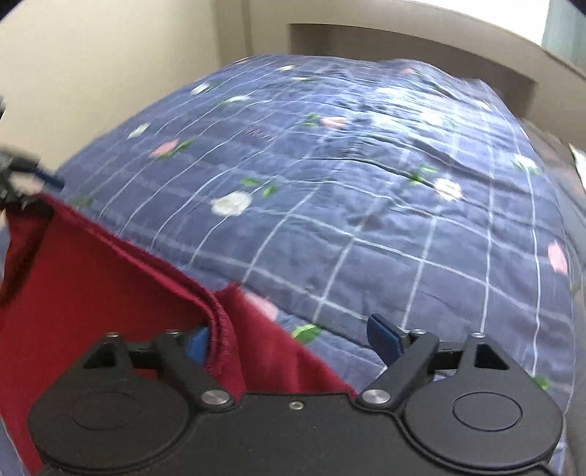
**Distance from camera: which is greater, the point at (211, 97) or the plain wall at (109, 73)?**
The plain wall at (109, 73)

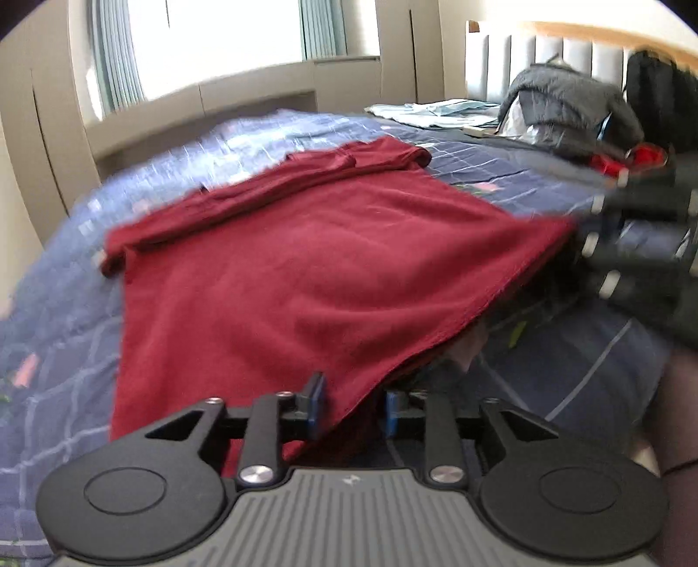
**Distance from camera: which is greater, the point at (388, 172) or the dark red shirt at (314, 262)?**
The point at (388, 172)

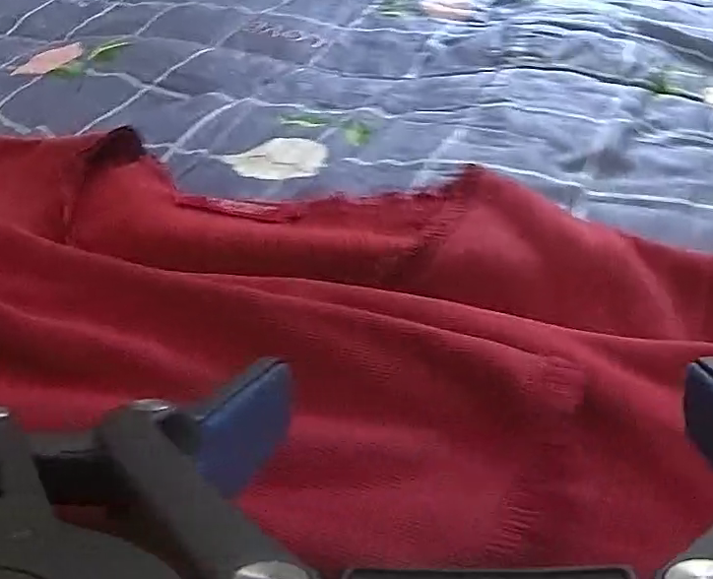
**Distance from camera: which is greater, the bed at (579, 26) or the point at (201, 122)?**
The bed at (579, 26)

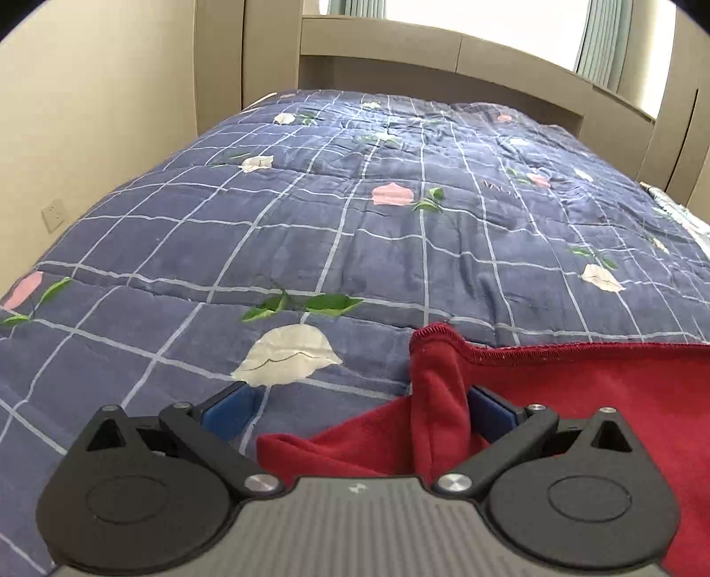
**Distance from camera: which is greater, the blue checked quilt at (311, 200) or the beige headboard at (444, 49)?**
The beige headboard

